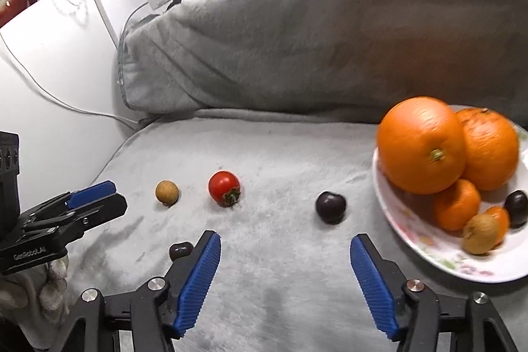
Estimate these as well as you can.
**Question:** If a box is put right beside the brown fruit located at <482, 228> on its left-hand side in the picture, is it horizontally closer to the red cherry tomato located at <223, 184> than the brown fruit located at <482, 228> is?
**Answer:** yes

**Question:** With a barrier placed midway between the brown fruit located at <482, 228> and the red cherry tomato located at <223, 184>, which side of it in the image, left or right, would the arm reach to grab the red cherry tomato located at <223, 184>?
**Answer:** left

